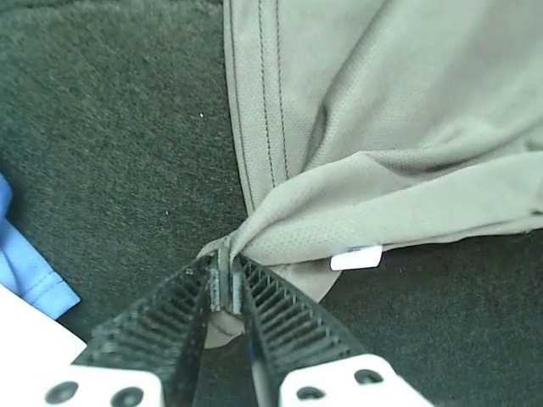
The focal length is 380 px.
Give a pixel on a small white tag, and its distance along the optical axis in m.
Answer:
(356, 259), 0.150 m

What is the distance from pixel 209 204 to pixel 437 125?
0.328 ft

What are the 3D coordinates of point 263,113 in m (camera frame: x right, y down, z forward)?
(0.000, -0.033, 0.148)

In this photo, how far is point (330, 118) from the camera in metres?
0.148

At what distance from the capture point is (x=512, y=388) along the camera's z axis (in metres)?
0.203

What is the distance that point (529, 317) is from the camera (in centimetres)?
18.7

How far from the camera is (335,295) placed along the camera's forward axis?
0.184 m

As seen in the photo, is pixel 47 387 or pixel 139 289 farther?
pixel 139 289

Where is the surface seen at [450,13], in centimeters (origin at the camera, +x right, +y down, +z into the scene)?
(6.9, -6.7, 14.2)

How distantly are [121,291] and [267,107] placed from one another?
112 millimetres

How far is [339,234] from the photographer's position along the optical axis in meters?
0.144

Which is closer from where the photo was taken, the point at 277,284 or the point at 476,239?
the point at 277,284

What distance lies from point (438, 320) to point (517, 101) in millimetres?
105

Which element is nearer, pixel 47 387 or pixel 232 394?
pixel 47 387

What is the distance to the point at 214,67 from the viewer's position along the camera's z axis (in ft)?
0.500

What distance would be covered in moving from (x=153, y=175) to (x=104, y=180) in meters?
0.021

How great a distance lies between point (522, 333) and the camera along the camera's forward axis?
0.624ft

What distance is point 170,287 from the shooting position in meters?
0.109
